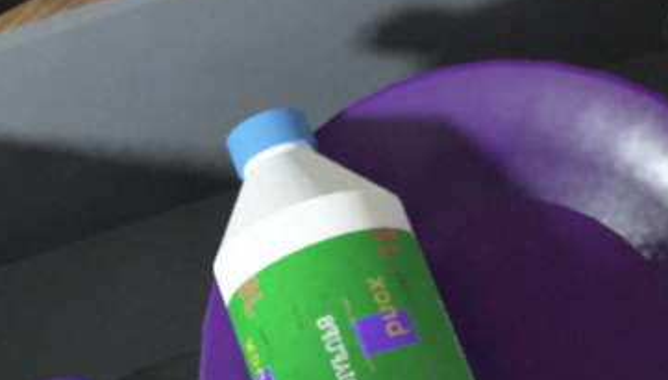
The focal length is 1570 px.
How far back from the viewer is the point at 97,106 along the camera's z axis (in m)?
0.612

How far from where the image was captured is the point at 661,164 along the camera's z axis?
0.554 metres

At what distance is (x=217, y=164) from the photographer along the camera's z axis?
689mm

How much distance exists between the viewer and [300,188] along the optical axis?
1.719 ft

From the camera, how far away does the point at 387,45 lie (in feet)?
2.137

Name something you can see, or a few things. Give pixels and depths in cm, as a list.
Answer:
- bottle (348, 343): 49.8 cm
- plate (587, 373): 56.7 cm

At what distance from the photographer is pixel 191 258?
70.2 cm
